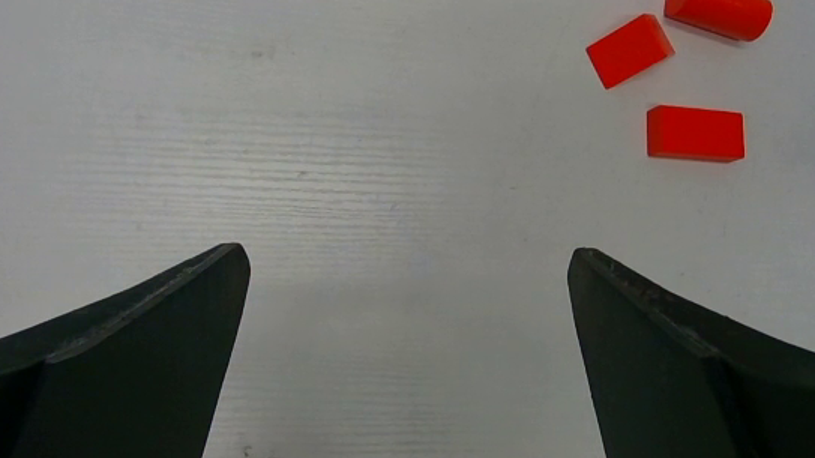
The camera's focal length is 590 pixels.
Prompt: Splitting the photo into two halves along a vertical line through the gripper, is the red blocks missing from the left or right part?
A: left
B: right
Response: A

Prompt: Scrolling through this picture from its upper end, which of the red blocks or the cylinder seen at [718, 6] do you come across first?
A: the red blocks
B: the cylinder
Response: B

